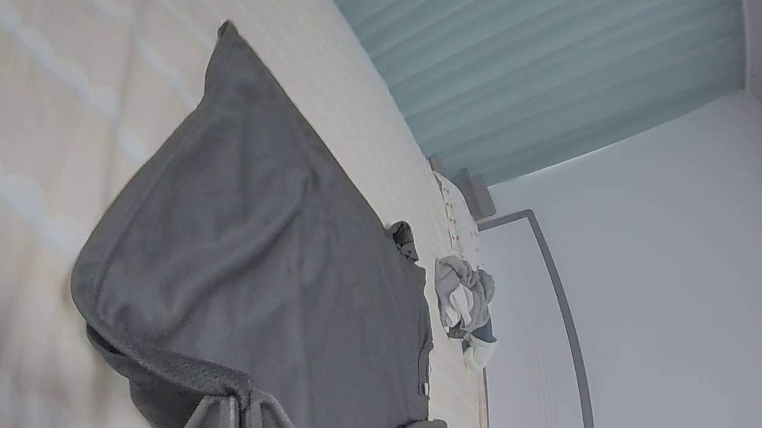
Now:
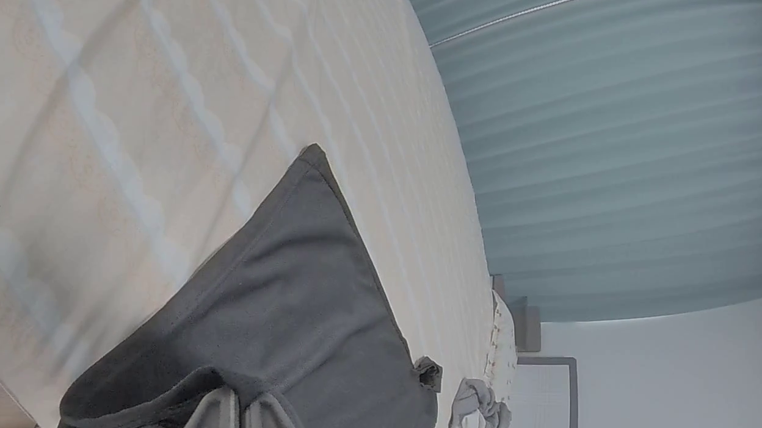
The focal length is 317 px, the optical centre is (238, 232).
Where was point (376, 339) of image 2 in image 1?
[340, 248]
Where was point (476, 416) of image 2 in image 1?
[461, 290]
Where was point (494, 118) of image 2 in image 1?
[384, 8]
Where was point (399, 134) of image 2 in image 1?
[293, 40]
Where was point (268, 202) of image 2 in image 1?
[167, 139]
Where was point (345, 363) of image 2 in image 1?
[318, 283]
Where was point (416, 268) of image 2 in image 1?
[354, 167]
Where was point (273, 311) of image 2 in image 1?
[217, 256]
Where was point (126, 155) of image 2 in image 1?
out of view
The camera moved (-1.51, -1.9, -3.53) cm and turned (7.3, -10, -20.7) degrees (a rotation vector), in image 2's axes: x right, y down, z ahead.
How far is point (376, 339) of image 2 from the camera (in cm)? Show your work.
Same point in image 1: (340, 248)
Lens distortion: too large to triangulate
Estimated depth ≈ 35.4 cm
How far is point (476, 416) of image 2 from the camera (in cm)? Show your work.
Same point in image 1: (461, 290)
Lens distortion: too large to triangulate
Estimated depth ≈ 60.3 cm
